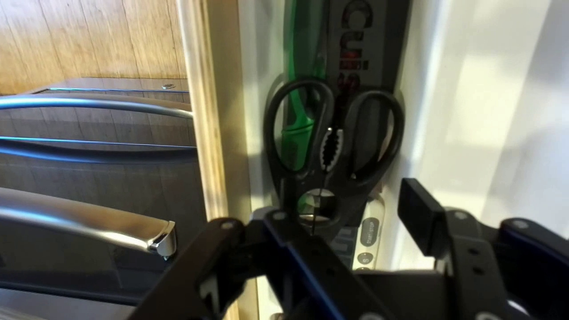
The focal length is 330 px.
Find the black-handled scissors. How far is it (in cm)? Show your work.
Location: (291, 181)
Edges: (267, 106), (378, 180)
Size in pixels = √((378 - 267)² + (180 - 106)²) = 133 px
Actual size ≈ 8.3 cm
Distance = focal length × actual size / size in pixels = 330 × 8.3 / 133 = 20.6 cm
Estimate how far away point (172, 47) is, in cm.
92.4
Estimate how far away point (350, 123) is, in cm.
19.2
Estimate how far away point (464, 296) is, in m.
0.075
